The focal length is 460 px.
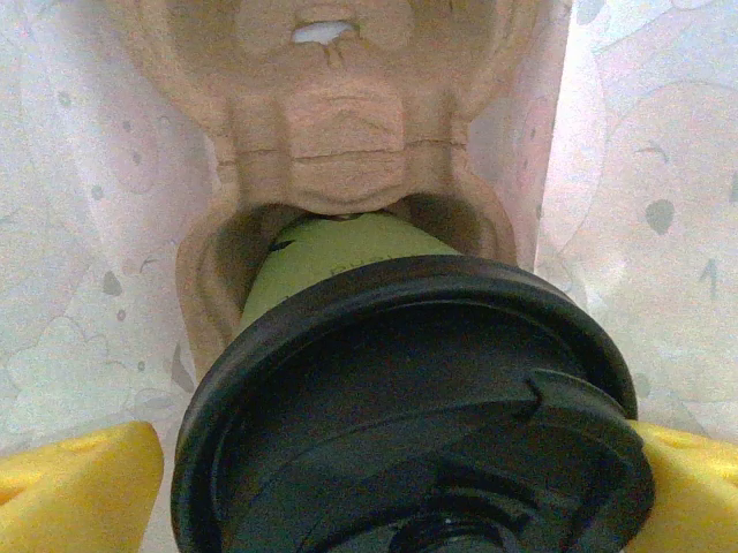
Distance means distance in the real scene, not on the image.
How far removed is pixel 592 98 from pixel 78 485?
0.18 metres

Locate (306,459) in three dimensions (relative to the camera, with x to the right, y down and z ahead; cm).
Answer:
(-0.9, 2.6, 6.5)

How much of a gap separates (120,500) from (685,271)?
0.21m

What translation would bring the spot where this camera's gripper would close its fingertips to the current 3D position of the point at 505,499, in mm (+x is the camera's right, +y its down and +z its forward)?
(20, 1, -20)

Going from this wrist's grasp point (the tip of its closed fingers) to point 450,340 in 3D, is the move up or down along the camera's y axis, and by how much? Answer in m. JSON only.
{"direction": "up", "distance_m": 0.024}

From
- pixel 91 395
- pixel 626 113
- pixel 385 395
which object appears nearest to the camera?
pixel 385 395

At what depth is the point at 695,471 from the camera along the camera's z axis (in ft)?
0.22

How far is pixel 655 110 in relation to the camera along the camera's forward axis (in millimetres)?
163

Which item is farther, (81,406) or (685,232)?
(81,406)

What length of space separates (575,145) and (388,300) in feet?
0.43

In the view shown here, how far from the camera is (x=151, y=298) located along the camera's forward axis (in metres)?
0.19

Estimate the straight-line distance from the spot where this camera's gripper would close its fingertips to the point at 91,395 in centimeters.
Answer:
17.4

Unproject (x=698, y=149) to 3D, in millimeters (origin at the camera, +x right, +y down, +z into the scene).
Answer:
(124, -48, 169)

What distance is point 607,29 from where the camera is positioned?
152 millimetres

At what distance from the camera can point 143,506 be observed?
0.09m

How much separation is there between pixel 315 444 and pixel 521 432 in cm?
3.1

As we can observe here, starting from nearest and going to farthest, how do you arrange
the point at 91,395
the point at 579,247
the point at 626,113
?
the point at 626,113 → the point at 579,247 → the point at 91,395

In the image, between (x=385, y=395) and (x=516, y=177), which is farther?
(x=516, y=177)

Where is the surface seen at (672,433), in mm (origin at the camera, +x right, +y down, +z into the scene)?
(56, 29, 82)

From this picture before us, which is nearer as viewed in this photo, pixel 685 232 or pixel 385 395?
pixel 385 395

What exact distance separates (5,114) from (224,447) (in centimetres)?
16.3

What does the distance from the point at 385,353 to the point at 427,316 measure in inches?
0.41

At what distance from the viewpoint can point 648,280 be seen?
0.19 metres

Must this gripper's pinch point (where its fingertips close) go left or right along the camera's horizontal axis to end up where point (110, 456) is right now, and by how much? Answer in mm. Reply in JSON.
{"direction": "left", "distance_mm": 47}

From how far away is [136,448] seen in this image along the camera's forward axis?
0.281 feet

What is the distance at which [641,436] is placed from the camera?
81mm

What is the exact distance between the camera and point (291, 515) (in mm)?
69
